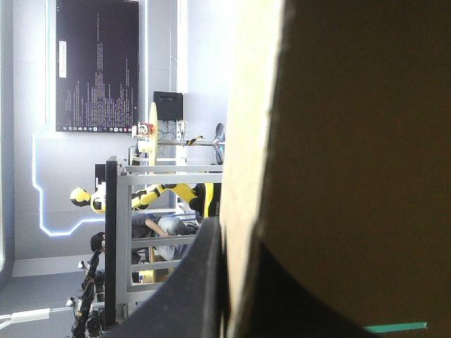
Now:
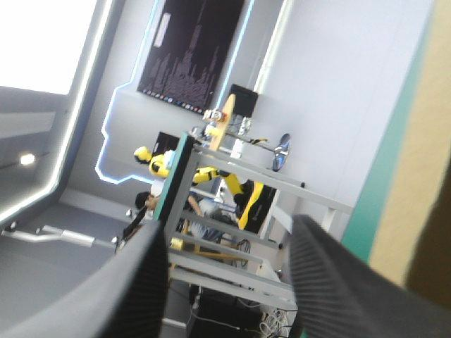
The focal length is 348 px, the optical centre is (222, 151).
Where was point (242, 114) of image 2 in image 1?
[173, 119]
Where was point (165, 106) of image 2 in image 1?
[93, 137]
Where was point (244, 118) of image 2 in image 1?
[177, 122]
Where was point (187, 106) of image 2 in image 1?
[116, 129]
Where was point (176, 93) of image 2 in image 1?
[99, 119]
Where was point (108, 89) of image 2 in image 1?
[24, 139]
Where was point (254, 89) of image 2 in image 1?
[177, 90]
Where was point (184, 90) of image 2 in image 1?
[106, 114]
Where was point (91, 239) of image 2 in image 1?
[47, 310]
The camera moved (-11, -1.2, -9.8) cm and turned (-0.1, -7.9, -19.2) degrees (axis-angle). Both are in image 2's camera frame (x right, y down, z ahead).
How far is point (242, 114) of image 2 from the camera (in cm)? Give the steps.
In image 1: (173, 119)
Lens distortion: small
Corrected for the turn = (173, 119) rotated by (0.1, 7.9, 19.2) degrees = (234, 112)
Parallax in x = 234 - 242 = -8 px, too small to triangulate
Estimated depth ≈ 486.8 cm
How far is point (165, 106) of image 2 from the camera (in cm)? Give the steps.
In image 1: (93, 137)
Lens distortion: small
Corrected for the turn = (93, 137) rotated by (0.1, 7.9, 19.2) degrees = (156, 105)
Parallax in x = 156 - 165 = -9 px, too small to triangulate
Estimated depth ≈ 495.6 cm
